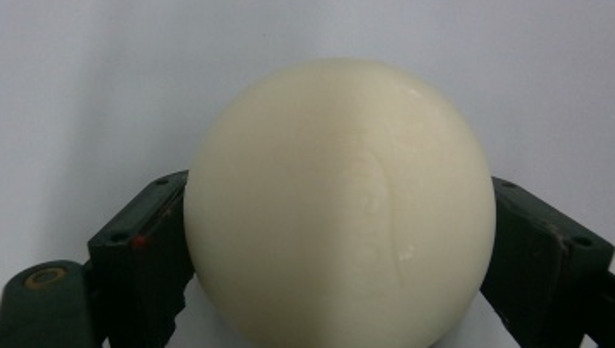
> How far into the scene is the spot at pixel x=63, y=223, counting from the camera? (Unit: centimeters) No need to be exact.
About 11 cm.
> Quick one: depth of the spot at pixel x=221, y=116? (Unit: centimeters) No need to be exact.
Somewhere near 7 cm.
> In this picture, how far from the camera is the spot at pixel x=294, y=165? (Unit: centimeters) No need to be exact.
It's 6 cm away.
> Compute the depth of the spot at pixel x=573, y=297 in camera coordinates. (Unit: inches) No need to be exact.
I'd say 3 in.
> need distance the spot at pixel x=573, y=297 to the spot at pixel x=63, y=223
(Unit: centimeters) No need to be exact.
Best guess: 13 cm.
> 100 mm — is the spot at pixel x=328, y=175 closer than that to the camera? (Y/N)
Y
